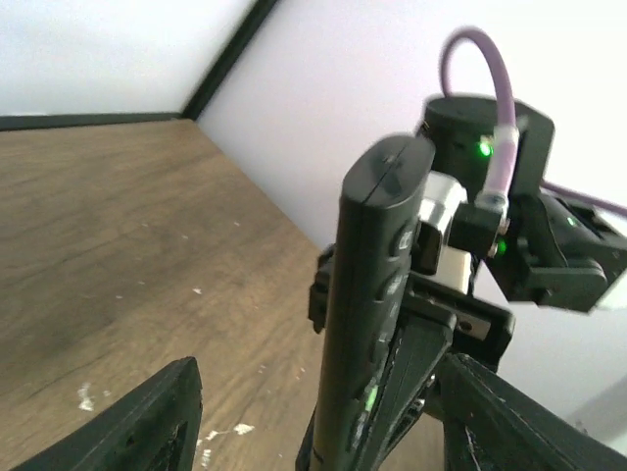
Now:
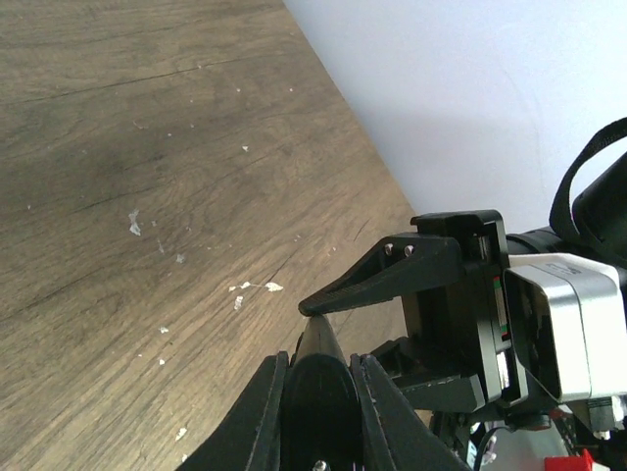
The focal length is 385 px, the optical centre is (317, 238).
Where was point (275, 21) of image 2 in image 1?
[214, 166]
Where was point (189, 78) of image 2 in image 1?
[135, 238]
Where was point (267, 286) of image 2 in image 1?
[236, 429]
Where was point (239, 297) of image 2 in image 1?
[207, 451]
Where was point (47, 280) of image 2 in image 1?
out of view
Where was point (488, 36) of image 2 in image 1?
hidden
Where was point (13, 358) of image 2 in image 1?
out of view
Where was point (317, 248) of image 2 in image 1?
[285, 374]
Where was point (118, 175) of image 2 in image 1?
[66, 351]
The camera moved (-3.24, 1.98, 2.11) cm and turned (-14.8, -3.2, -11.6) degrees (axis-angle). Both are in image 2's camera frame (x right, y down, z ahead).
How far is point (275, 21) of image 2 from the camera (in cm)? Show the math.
Same point in image 1: (214, 166)
Lens distortion: small
With the camera's turn undone = (214, 166) rotated by (14.8, 3.2, 11.6) degrees = (257, 38)
Disparity in x = 257 - 275 = -18 px
Pixels from centre = 257 - 317 = -60 px
Depth = (focal length · move right - pixels from centre · move ahead) / disparity = (385 · (-3.24) - (-60) · 2.11) / (-18) = (-1247.4 - (-126.6)) / (-18) = -1120.8 / (-18) = 62.3 cm
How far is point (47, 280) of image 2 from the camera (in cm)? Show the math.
Same point in image 1: out of view, so can't triangulate
Depth ≈ 24.9 cm
